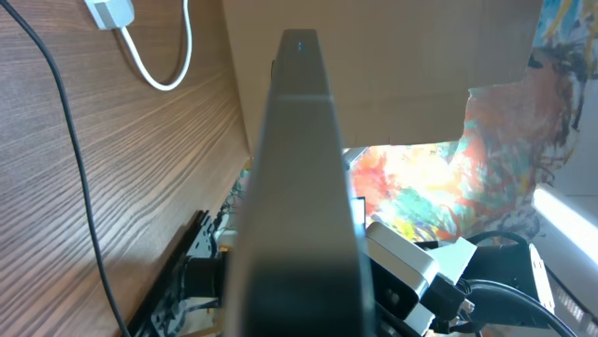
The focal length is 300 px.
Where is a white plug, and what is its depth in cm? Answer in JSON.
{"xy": [110, 15], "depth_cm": 35.5}
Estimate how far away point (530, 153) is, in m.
2.204
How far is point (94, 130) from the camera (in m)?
0.353
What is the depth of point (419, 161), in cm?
230.9
